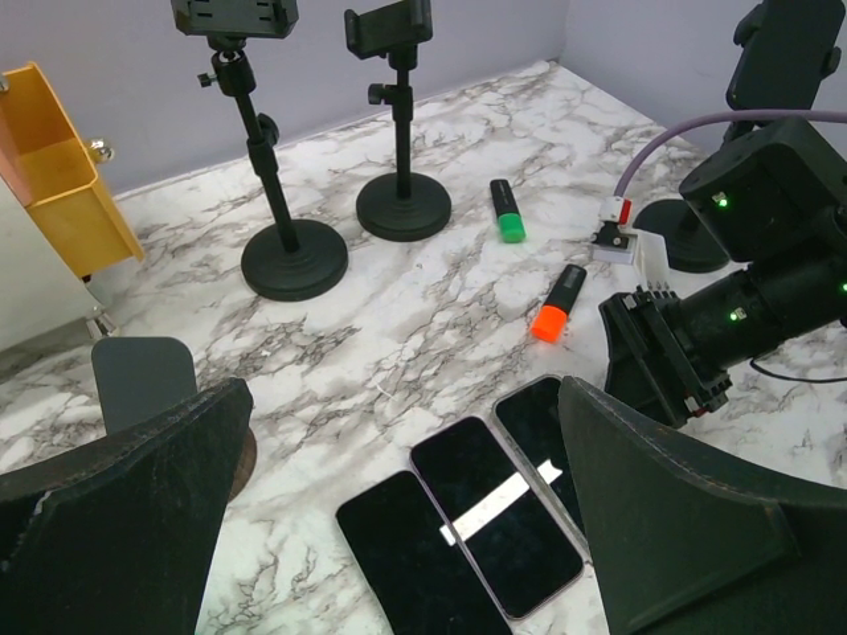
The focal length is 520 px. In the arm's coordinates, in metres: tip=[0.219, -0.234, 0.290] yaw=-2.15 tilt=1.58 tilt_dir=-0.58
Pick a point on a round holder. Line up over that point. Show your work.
Round holder: at (283, 277)
Spot straight below the gripper: (403, 606)
Gap right in the picture ≈ -0.130 m
Gap up in the picture ≈ 0.295 m
Picture right, in the arm's axes = (cos(yaw), sin(yaw)) = (cos(-2.15), sin(-2.15)) = (-0.547, -0.837)
Picture up, in the arm's axes = (-sin(yaw), cos(yaw)) = (0.837, -0.547)
Move = gap right * picture right + gap up * picture up = -0.130 * (-0.547, -0.837) + 0.295 * (0.837, -0.547) = (0.318, -0.053) m
New position = tip + move = (0.219, -0.234) + (0.318, -0.053) = (0.537, -0.287) m
Distance to move = sqrt(0.318^2 + (-0.053)^2) = 0.322 m
Lined up to begin with (within 0.02 m)? 0.322 >= 0.02, so no
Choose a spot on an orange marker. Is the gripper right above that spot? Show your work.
Orange marker: at (551, 320)
Spot straight below the gripper: (403, 606)
Gap right in the picture ≈ 0.135 m
Gap up in the picture ≈ 0.245 m
Picture right, in the arm's axes = (cos(yaw), sin(yaw)) = (cos(-2.15), sin(-2.15)) = (-0.547, -0.837)
Picture up, in the arm's axes = (-sin(yaw), cos(yaw)) = (0.837, -0.547)
Move = gap right * picture right + gap up * picture up = 0.135 * (-0.547, -0.837) + 0.245 * (0.837, -0.547) = (0.131, -0.247) m
New position = tip + move = (0.219, -0.234) + (0.131, -0.247) = (0.350, -0.481) m
Distance to move = sqrt(0.131^2 + (-0.247)^2) = 0.280 m
Lined up (within 0.02 m)? 0.280 >= 0.02, so no
